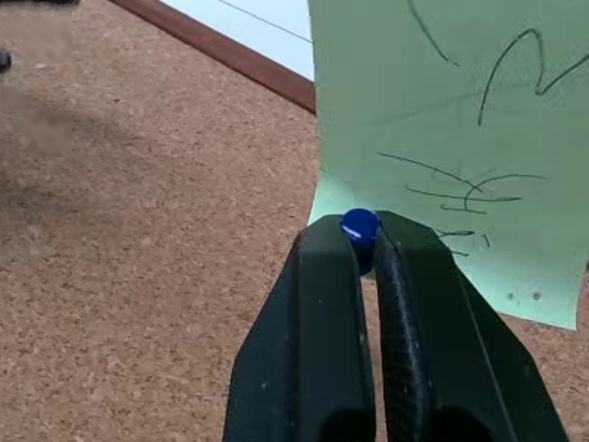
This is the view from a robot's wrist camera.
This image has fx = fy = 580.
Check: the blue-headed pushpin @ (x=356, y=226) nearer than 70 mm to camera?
no
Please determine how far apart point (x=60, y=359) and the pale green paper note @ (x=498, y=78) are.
approx. 131 mm
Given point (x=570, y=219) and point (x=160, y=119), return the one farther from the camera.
point (x=160, y=119)
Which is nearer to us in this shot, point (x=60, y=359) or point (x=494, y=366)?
point (x=494, y=366)
